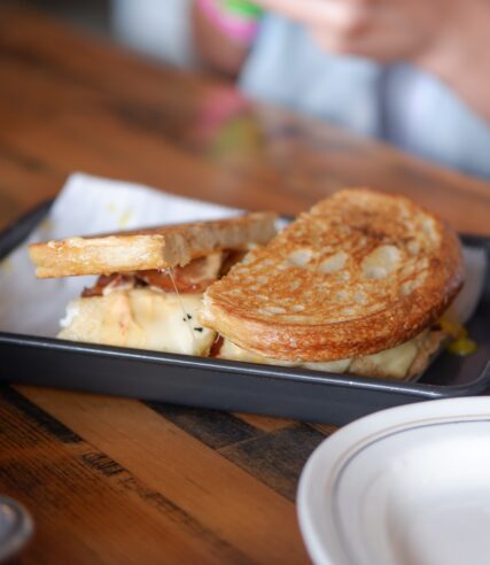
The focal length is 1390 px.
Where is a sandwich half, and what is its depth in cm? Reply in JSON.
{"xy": [342, 289], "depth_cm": 57.5}
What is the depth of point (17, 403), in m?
0.56
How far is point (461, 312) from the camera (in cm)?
63.1
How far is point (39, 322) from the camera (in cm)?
60.7
